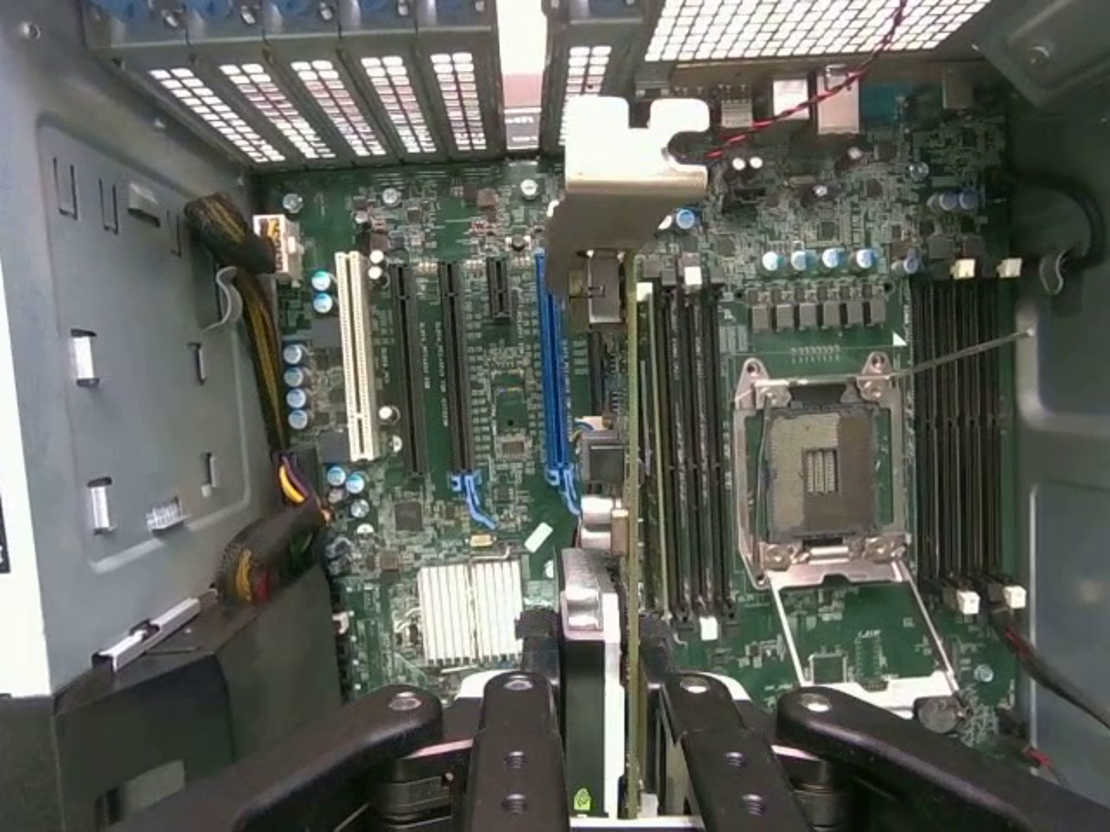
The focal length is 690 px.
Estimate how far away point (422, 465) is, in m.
0.294
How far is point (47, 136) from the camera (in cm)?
16.5
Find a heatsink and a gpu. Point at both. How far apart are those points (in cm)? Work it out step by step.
Heatsink: pixel (467, 612), depth ≈ 29.7 cm
Gpu: pixel (597, 633), depth ≈ 13.1 cm
Offset in the image plane ≈ 6.2 cm
Depth offset = 29.7 − 13.1 = 16.6 cm
Distance = √(offset in the image plane² + depth offset²) = √(6.2² + 16.6²) = 17.7 cm
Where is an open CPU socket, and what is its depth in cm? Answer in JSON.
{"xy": [822, 460], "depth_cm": 30.1}
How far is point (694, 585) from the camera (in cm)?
30.1
